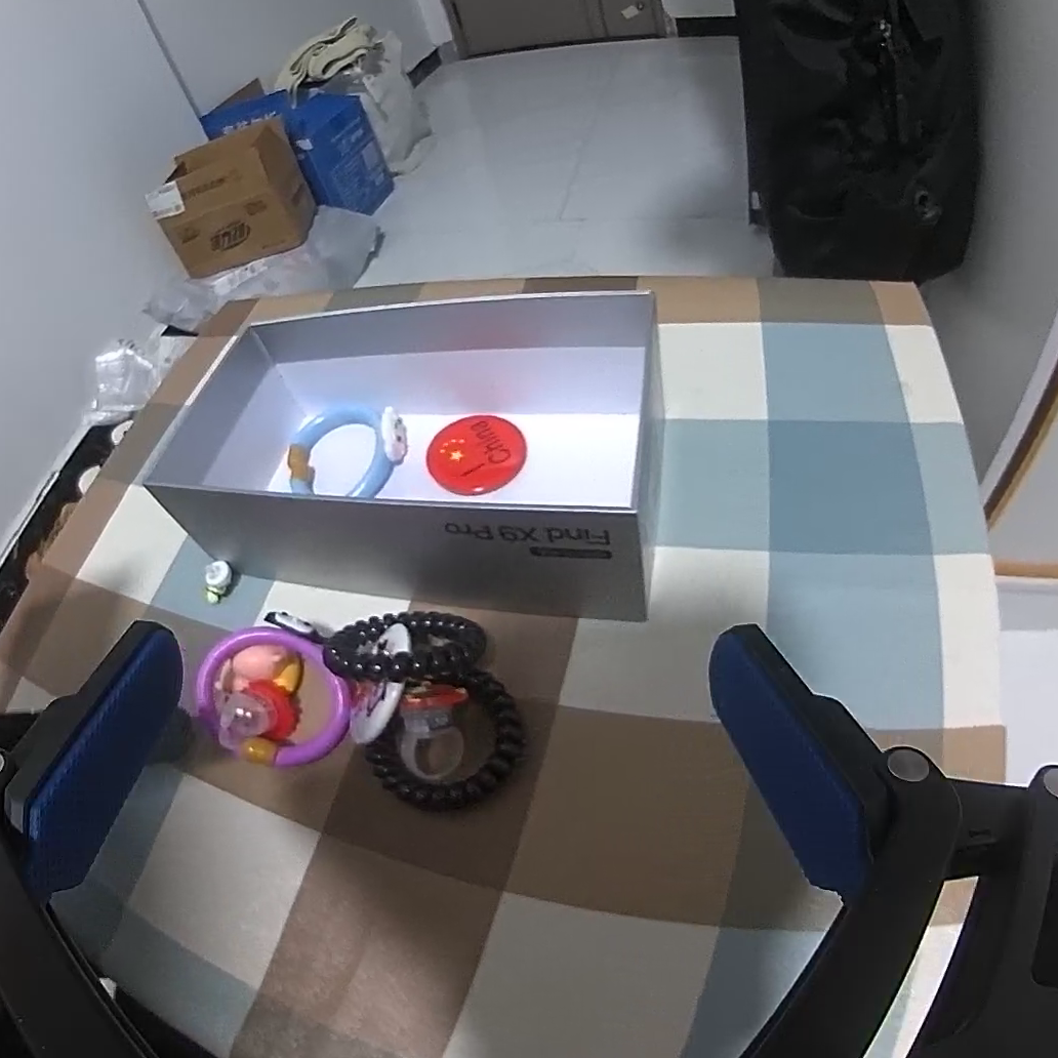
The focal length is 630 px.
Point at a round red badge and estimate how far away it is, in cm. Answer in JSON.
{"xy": [476, 456], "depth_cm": 25.9}
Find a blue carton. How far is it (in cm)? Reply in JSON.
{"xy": [346, 149], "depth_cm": 128.2}
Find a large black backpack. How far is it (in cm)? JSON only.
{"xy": [853, 10], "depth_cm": 25.5}
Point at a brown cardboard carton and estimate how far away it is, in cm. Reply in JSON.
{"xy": [233, 210], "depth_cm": 107.3}
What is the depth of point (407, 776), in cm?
18.0
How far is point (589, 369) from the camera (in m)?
0.246
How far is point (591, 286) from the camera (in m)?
0.327
